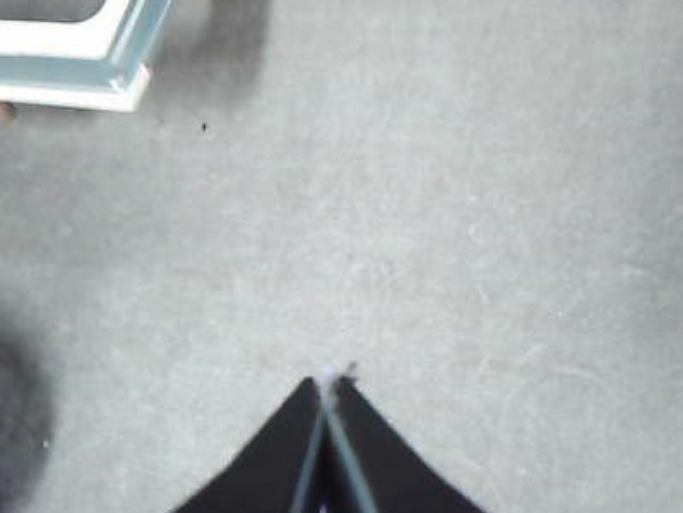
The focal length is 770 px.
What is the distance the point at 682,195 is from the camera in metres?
0.334

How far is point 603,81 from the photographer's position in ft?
1.160

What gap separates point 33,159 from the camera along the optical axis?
1.339ft

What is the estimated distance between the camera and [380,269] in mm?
354

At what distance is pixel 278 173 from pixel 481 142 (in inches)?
3.88

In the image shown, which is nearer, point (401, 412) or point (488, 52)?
point (401, 412)

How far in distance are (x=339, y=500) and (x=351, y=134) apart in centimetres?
28.2

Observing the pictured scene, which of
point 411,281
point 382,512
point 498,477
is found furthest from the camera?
point 411,281

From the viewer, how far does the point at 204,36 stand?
40.5 centimetres

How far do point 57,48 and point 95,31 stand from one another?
1.7 cm

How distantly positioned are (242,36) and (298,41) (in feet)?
0.102

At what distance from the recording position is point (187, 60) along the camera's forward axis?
403mm

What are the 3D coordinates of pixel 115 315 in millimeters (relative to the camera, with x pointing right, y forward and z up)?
(-110, 376, -29)

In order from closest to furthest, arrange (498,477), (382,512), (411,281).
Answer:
(382,512)
(498,477)
(411,281)

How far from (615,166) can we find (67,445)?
282 mm

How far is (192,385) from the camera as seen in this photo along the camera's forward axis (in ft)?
1.178

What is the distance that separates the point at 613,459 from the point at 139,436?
0.208 metres

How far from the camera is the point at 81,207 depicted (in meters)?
0.395

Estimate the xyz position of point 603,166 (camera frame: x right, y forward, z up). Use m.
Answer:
(0.116, 0.344, 0.040)

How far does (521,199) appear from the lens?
348 millimetres

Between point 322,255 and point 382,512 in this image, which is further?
point 322,255

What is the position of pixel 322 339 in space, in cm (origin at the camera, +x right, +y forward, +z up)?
(-0.9, 35.1, -3.8)

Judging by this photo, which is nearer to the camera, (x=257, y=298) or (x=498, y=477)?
(x=498, y=477)
